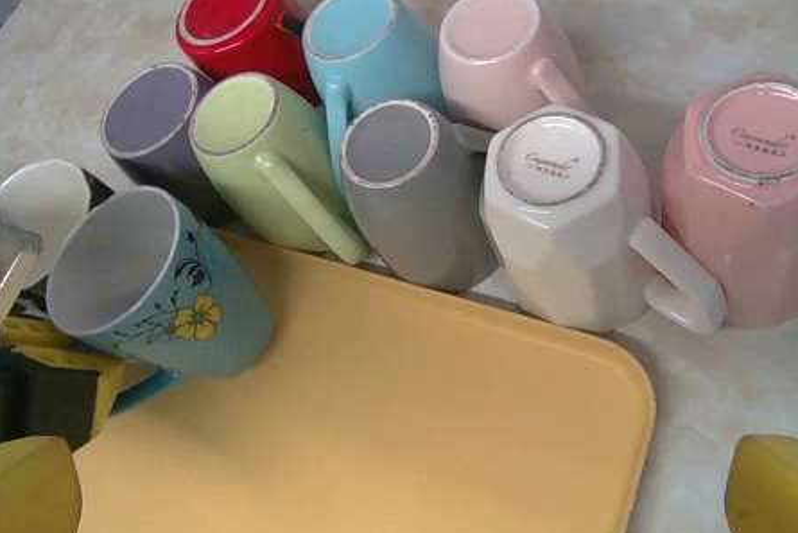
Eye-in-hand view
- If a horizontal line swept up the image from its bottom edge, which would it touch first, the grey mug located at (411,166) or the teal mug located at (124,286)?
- The teal mug
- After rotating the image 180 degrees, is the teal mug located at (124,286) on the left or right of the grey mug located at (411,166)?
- Right
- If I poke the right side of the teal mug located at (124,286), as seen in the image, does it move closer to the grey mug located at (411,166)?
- No
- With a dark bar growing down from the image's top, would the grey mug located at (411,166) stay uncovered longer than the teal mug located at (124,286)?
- No
